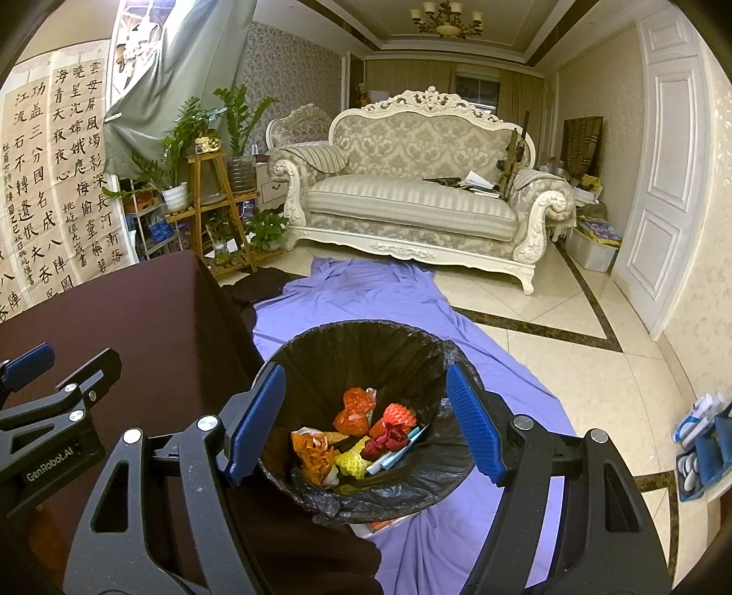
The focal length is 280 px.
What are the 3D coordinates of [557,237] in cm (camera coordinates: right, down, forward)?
(186.2, -57.6, 226.1)

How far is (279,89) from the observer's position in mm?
2626

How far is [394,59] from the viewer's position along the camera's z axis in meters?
4.06

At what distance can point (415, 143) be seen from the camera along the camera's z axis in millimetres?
1837

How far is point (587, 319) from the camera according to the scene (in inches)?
50.57

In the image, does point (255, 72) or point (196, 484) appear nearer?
point (196, 484)

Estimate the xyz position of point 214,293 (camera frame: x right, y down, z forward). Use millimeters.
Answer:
(-270, -5, 449)

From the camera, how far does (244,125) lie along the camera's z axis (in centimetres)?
133.2

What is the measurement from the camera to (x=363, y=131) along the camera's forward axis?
6.332 ft

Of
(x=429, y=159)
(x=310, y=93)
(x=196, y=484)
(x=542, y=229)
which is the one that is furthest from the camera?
(x=310, y=93)

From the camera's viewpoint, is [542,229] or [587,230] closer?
[542,229]

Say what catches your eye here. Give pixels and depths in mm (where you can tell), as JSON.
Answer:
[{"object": "black bag", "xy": [357, 334], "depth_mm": 400}, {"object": "white door", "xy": [664, 183]}, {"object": "ornate white sofa", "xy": [412, 202], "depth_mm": 1459}, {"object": "purple sheet", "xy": [380, 293], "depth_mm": 1451}, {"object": "wooden plant stand", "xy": [215, 202], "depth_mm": 1289}]

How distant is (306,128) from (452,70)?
10.711 feet

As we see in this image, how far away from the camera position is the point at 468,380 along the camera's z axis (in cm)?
9.7

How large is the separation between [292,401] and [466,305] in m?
1.20

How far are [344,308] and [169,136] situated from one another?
1329mm

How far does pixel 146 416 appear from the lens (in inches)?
6.67

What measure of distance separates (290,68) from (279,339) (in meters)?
3.45
